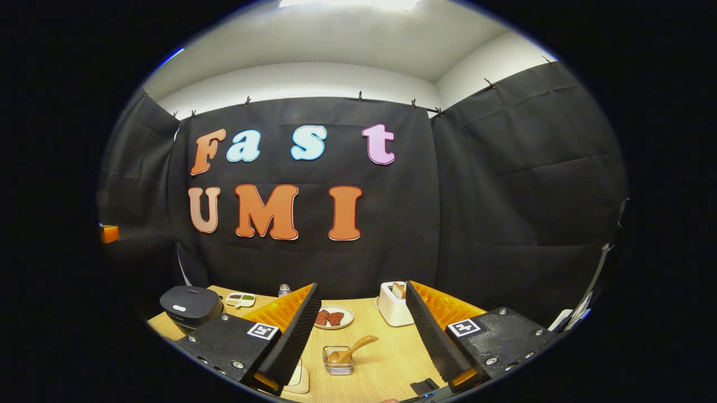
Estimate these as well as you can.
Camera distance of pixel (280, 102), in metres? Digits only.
0.860
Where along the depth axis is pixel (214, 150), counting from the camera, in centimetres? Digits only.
75.7
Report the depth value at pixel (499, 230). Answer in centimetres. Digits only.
61.9
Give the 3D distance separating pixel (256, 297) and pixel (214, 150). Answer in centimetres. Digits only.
100.0
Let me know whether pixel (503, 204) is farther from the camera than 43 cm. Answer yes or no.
Yes.
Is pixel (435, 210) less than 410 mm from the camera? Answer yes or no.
No.
